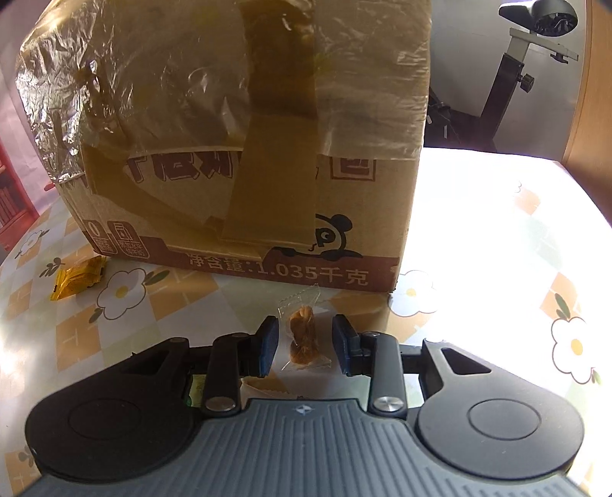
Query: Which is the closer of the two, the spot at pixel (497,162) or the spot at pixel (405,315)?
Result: The spot at pixel (405,315).
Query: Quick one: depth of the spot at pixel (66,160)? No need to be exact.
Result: ~153 mm.
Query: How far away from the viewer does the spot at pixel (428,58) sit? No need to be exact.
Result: ~83 mm.
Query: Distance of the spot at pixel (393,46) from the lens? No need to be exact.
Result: ~81 mm.
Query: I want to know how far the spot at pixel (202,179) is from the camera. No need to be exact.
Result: ~145 mm.
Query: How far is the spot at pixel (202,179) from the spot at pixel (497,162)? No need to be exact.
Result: ~381 mm.
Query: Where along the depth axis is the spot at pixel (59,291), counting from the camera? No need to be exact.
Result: ~207 mm.
